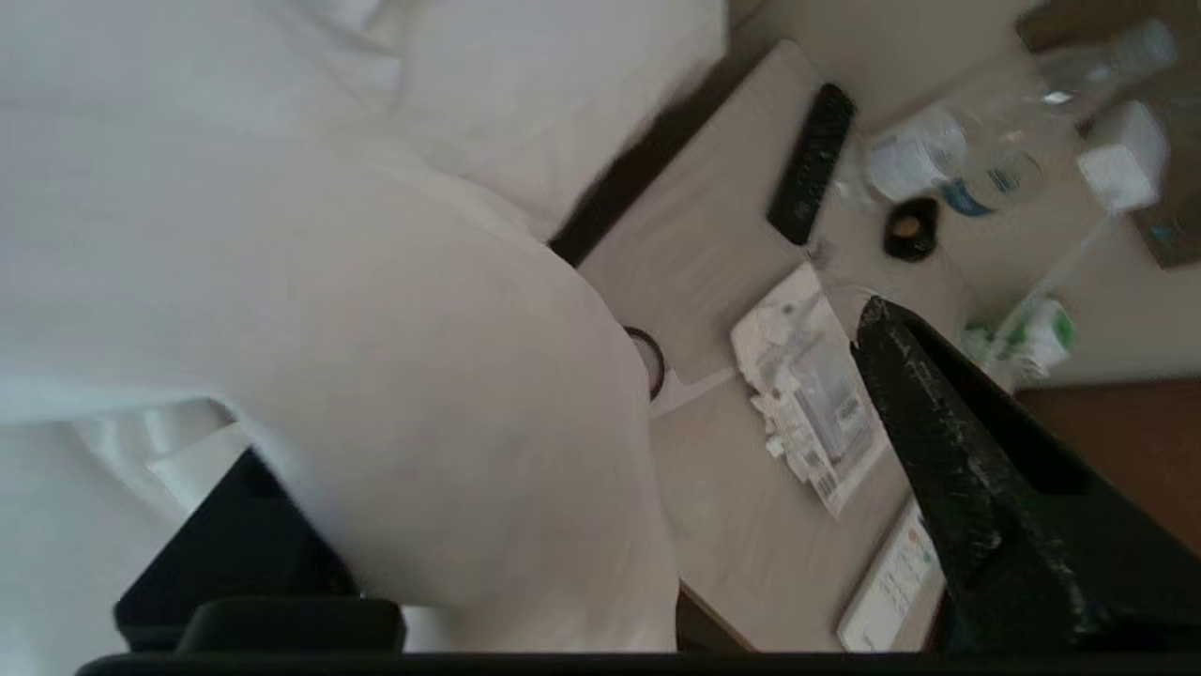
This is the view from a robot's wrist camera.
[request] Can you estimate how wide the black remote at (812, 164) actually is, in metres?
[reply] I'd put it at 0.043m.
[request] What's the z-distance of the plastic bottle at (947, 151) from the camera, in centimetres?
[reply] That's 49.5cm.
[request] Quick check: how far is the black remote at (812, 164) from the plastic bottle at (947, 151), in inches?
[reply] 4.2in or so.
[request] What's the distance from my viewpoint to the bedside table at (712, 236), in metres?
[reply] Close to 0.483m.
